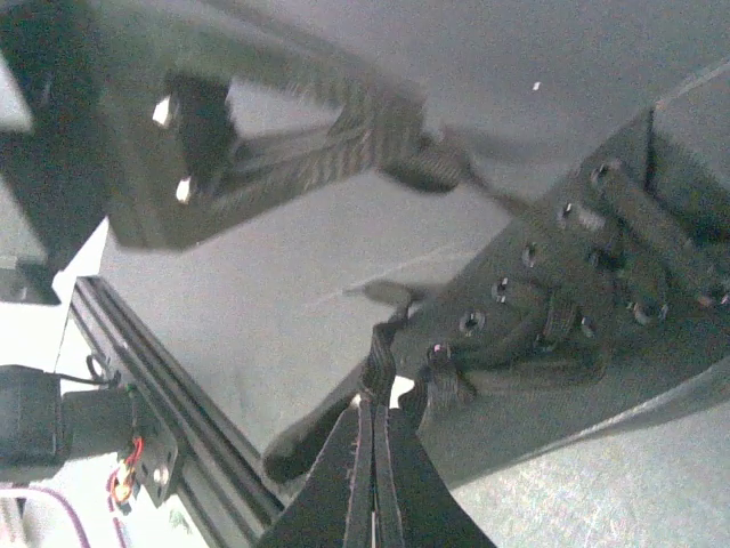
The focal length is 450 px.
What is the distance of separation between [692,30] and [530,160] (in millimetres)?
73

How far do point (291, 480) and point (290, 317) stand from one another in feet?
0.448

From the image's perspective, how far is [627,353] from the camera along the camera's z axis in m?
0.139

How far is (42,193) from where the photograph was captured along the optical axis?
104 millimetres

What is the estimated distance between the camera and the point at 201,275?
0.406m

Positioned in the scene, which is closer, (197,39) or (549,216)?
(197,39)

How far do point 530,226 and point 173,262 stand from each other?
379 millimetres

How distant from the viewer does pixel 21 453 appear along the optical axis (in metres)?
0.344

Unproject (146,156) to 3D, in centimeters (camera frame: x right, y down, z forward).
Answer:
(-5.3, -2.9, 11.0)

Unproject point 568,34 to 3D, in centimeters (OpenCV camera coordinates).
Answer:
(9.5, -11.0, 20.2)

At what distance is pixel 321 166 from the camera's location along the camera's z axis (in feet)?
0.405

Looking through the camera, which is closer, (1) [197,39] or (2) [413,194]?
(1) [197,39]

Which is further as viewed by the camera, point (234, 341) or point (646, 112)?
point (234, 341)

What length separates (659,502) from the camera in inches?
6.28

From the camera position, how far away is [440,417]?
0.586 feet

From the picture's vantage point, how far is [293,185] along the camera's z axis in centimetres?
12.6

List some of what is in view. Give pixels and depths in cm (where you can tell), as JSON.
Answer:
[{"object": "taut lace", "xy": [494, 192]}, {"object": "rail", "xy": [172, 389], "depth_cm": 41.6}]

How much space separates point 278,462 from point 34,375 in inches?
11.72
